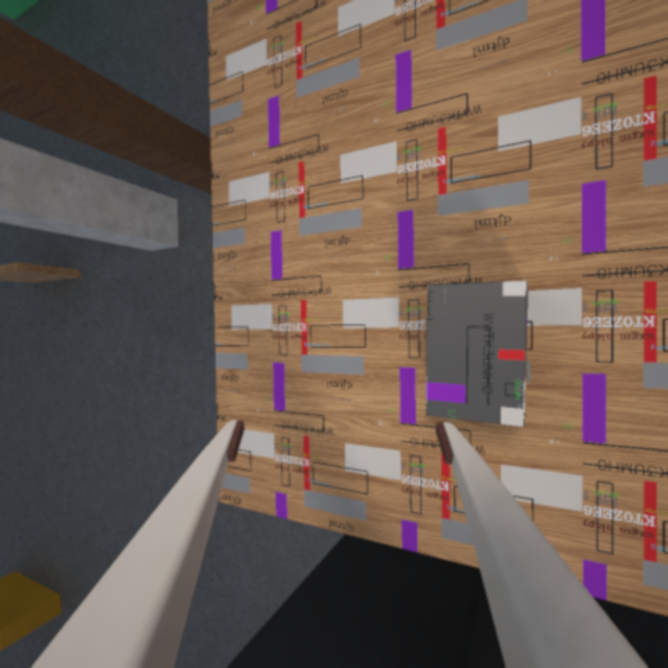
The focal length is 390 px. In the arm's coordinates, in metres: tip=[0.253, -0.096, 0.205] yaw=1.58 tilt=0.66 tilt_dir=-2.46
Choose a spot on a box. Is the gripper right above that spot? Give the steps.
Box: pixel (478, 351)
Spot straight below the gripper: (458, 361)
Offset right in the picture ≈ 0.015 m
Offset up in the picture ≈ 0.009 m
Picture right, in the arm's axes = (cos(yaw), sin(yaw)) = (cos(1.58), sin(1.58)) = (-0.009, 1.000)
Picture up, in the arm's axes = (-sin(yaw), cos(yaw)) = (-1.000, -0.009)
Move = offset right × picture right + offset up × picture up = 0.015 × (-0.009, 1.000) + 0.009 × (-1.000, -0.009) = (-0.009, 0.015) m
New position = tip + move = (0.253, -0.096) + (-0.009, 0.015) = (0.244, -0.081) m
Length of the move = √((-0.009)² + 0.015²) = 0.017 m
Lined up (within 0.02 m)? 0.017 < 0.02, so yes
